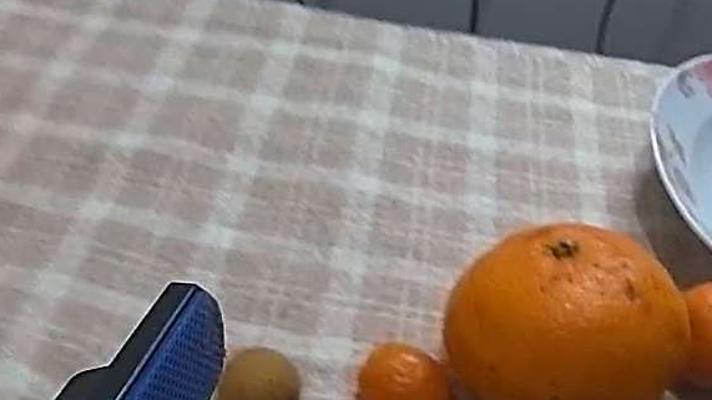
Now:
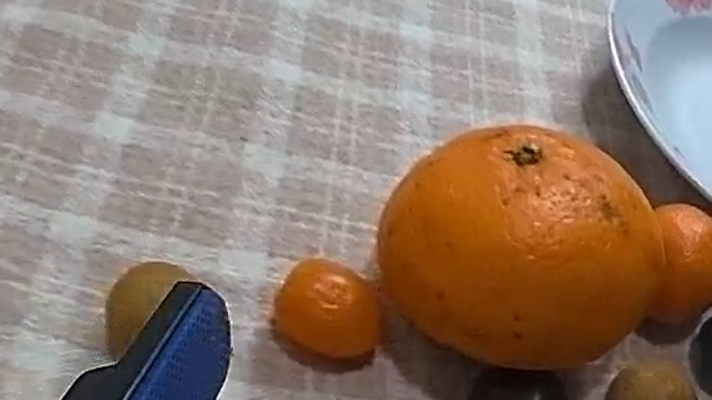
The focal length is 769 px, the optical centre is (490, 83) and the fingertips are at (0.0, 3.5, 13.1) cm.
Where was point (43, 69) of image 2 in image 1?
[153, 187]
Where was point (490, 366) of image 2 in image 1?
out of view
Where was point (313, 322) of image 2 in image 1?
[389, 394]
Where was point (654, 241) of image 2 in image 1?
[676, 316]
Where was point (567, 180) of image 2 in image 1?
[597, 268]
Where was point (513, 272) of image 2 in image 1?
[549, 346]
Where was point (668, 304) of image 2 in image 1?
[703, 371]
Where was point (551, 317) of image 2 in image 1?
[584, 382]
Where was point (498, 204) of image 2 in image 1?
[536, 291]
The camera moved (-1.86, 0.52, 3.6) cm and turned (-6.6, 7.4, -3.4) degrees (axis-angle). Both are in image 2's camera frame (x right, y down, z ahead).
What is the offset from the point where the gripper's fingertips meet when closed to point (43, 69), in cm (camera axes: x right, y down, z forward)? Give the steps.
Match in image 1: (153, 187)
Lens distortion: too large to triangulate
Depth by eye ≈ 21.6 cm
Right of the camera ≈ -14.3 cm
Down from the camera ≈ -0.5 cm
From the fingertips = (right, down, depth) − fingertips = (-14.3, -0.5, 21.6) − (0.0, 3.5, 13.1) = (-14.3, -4.0, 8.5) cm
Would closing now pinch that exact spot? no
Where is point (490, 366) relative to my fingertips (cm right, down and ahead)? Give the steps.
Match in image 1: out of view, so can't triangulate
Depth by eye ≈ 19.2 cm
Right of the camera ≈ 0.0 cm
Down from the camera ≈ 7.4 cm
From the fingertips = (right, down, depth) − fingertips = (0.0, 7.4, 19.2) − (0.0, 3.5, 13.1) = (0.0, 3.9, 6.1) cm
Would closing now pinch that exact spot? no
